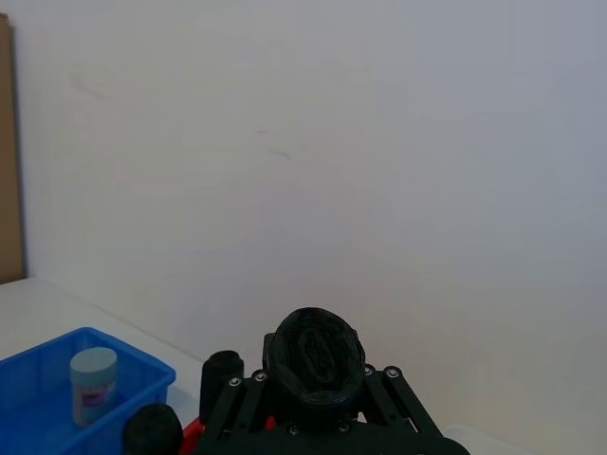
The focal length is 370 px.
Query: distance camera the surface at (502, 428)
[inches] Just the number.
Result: 15.6
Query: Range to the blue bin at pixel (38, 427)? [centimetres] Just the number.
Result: 43.7
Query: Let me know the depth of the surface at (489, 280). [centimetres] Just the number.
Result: 37.9
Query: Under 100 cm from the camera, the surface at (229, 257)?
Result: yes
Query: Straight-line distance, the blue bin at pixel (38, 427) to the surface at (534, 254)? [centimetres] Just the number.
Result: 58.0
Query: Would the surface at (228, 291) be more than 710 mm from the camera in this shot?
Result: no
